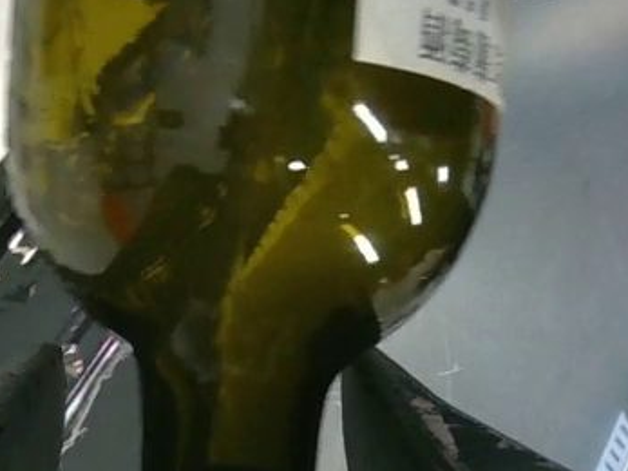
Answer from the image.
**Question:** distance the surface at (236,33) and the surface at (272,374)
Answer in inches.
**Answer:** 1.7 inches.

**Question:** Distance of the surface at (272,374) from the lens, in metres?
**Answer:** 0.101 metres.

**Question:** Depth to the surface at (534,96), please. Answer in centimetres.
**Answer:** 51.8 centimetres.

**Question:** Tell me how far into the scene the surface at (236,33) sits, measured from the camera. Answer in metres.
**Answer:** 0.094 metres.

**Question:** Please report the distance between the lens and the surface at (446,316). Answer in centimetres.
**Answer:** 46.9 centimetres.

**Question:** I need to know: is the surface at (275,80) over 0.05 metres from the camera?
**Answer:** Yes.

